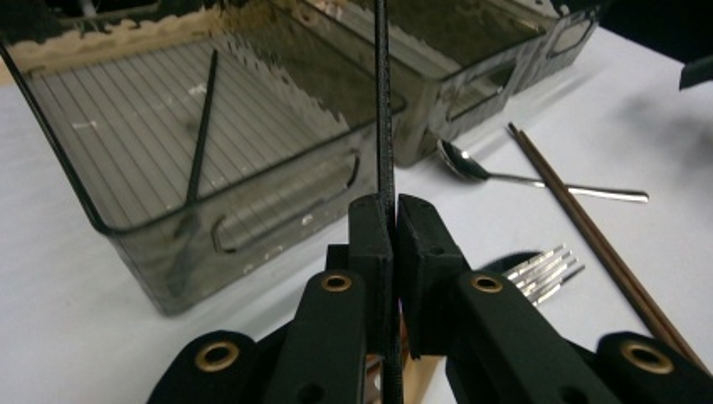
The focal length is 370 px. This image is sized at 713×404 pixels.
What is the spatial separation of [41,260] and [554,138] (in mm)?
386

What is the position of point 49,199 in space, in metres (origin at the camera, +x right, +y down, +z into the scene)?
(-0.182, -0.001, 0.215)

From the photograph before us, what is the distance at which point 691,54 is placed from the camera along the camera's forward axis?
1.845 ft

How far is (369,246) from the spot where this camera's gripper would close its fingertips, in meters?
0.035

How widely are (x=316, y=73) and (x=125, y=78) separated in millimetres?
166

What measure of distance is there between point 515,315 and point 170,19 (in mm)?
376

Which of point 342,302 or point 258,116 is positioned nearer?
point 342,302

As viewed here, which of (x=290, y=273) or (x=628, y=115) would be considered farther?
(x=628, y=115)

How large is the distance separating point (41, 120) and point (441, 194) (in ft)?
0.746

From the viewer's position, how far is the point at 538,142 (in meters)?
0.325

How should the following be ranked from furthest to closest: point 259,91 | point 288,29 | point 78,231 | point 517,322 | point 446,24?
point 446,24 > point 259,91 > point 288,29 > point 78,231 > point 517,322

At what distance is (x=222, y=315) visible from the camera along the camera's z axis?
0.616 ft

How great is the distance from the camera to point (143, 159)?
24.4cm

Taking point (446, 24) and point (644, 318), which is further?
point (446, 24)

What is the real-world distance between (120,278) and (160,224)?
86 millimetres

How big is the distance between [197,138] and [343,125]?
0.106m

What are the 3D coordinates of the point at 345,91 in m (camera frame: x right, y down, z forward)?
(-0.007, -0.071, 0.236)

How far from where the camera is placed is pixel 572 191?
0.290 m

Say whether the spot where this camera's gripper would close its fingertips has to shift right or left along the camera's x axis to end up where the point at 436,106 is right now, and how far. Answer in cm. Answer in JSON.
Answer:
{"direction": "right", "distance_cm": 4.2}

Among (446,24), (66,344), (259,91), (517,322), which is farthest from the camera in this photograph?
(446,24)

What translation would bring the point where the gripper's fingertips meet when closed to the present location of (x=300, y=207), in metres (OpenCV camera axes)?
(-0.039, -0.004, 0.080)

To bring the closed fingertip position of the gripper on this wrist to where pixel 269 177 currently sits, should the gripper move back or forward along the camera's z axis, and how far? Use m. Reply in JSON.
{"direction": "forward", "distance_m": 0.044}

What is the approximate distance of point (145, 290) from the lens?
0.532 ft

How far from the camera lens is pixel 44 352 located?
0.544 ft

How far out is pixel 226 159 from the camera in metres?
0.254

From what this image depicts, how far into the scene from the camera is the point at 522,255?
0.241m

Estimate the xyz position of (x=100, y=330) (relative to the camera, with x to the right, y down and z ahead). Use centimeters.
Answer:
(-12.4, 6.2, 17.5)
